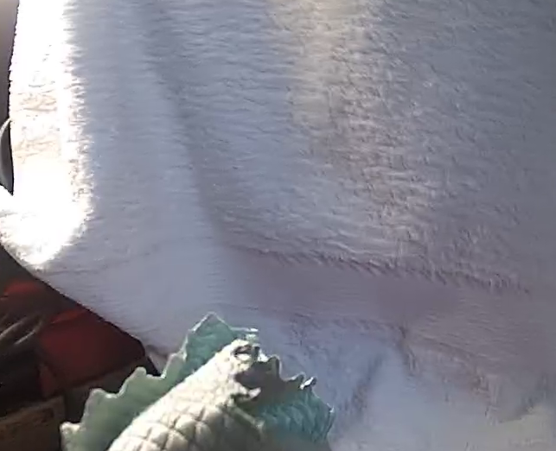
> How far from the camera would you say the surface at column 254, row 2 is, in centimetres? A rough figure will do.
29 centimetres, roughly.
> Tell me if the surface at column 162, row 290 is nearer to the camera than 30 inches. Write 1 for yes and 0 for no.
1
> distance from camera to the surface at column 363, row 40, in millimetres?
Close to 268 millimetres.
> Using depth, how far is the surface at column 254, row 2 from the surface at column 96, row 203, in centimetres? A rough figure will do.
Roughly 12 centimetres.
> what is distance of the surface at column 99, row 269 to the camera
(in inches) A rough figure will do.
Approximately 12 inches.
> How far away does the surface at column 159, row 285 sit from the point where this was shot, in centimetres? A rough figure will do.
Its depth is about 33 centimetres.
